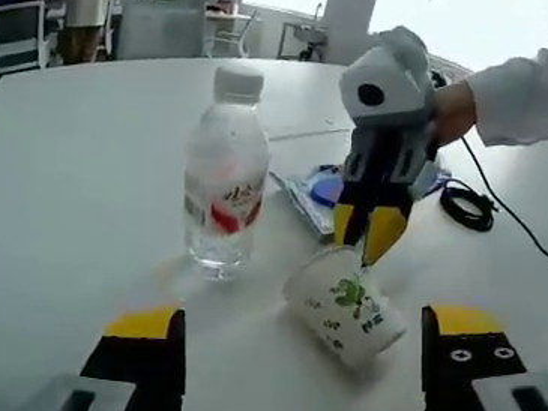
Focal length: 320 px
> With image rows numbered from the top starting at zero, is the row number of the paper cup smaller than that of the white cap @ [239, 84]?
No
> Claim one says the paper cup is the smaller object; claim two says the white cap @ [239, 84] is the smaller object. Which is wrong, claim one or claim two?
Claim one
> For someone standing opposite the camera and facing it, is the white cap @ [239, 84] to their left or right of the paper cup?
Right
> If the white cap @ [239, 84] were stacked directly on top of the paper cup, which way would the white cap @ [239, 84] have to shift sideways in the image: right or left?
Right
> Would the white cap @ [239, 84] overhang the gripper less than the paper cup does?
Yes
